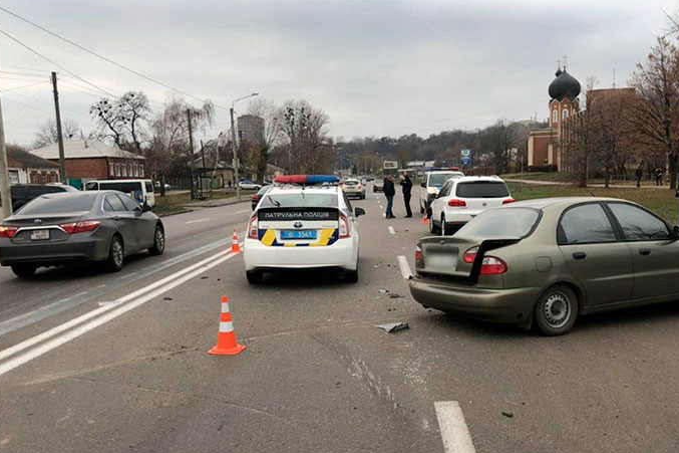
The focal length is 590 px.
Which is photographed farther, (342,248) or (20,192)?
(20,192)

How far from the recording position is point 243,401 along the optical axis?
4.42m

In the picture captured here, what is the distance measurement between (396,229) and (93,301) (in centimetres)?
1164

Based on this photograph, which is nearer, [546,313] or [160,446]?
[160,446]

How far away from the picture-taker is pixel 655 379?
4.74m

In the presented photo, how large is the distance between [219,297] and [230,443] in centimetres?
484

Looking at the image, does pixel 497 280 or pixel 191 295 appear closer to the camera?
pixel 497 280

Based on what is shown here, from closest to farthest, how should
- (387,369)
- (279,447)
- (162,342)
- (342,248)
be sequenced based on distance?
(279,447) < (387,369) < (162,342) < (342,248)

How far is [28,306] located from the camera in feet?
26.6

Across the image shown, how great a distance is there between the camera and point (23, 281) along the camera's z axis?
33.7ft

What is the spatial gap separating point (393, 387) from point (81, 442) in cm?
226

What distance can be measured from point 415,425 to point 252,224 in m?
5.74

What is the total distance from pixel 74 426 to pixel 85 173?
76.3 meters

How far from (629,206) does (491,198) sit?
842 cm

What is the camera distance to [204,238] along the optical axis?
57.5 ft

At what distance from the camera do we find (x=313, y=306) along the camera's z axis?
7.71m

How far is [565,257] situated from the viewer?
6039mm

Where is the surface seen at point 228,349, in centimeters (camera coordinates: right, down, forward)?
(-107, 118, 570)

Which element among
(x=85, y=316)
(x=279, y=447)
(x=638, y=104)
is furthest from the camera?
(x=638, y=104)

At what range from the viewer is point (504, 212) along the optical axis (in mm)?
6954

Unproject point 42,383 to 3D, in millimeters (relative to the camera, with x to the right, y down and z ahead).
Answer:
(-2478, 1308, 4953)

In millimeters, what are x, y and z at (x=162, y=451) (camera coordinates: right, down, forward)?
(-1086, 1383, 3632)

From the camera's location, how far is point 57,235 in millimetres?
9974
